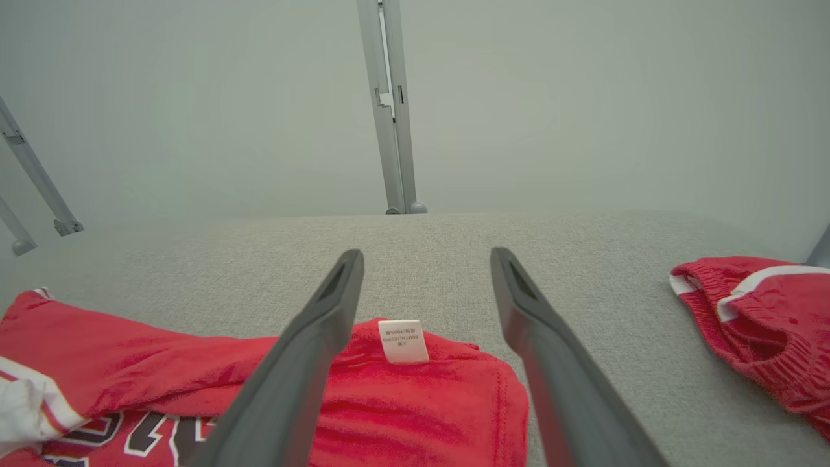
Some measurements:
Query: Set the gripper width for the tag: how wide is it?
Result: roughly 2.7 centimeters
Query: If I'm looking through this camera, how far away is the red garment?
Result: roughly 19.4 centimeters
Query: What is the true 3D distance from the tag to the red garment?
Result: roughly 22.7 centimeters
